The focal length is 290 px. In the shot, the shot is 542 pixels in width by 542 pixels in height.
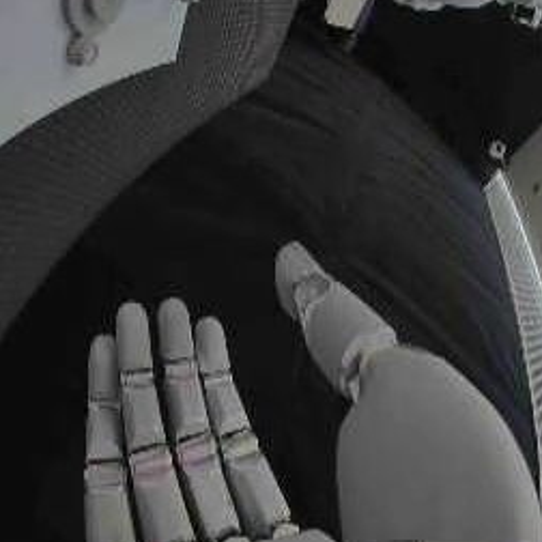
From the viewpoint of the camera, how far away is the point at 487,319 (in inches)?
46.86

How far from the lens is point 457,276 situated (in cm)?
123.7

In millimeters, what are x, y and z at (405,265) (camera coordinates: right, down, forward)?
(530, -35, 1084)

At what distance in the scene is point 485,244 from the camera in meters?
1.62

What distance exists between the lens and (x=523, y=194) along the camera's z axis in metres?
1.86

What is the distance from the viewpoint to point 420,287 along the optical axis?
3.480 feet

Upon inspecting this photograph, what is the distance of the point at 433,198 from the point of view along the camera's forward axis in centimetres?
153.1

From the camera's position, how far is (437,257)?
1.23m

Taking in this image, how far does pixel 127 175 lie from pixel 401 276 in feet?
3.17

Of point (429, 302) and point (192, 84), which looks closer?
point (192, 84)

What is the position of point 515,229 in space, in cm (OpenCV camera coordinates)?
(186.2, -38.7, 179.0)

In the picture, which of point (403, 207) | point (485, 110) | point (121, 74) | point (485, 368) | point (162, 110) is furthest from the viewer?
point (485, 110)

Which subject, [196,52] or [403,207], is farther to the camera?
[403,207]

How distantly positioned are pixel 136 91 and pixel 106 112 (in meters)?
0.04

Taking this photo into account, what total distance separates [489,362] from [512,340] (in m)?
0.39

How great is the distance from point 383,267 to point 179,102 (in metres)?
0.84

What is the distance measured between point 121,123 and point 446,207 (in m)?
1.76

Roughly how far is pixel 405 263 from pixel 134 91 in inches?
41.71

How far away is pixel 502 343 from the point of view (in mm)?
1156

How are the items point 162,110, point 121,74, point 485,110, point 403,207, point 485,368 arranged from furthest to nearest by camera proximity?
point 485,110
point 403,207
point 485,368
point 162,110
point 121,74

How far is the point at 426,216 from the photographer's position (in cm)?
138.0

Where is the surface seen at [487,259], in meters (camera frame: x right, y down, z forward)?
(1.340, -0.136, 1.527)

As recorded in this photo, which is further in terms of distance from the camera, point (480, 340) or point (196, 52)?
point (480, 340)
